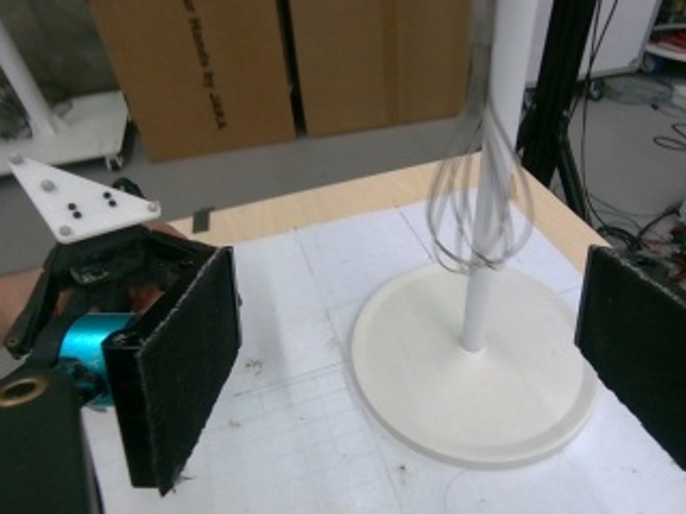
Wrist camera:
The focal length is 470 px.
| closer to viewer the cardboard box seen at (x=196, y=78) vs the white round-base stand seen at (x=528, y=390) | The white round-base stand. |
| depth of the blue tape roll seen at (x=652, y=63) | 238.4 cm. |
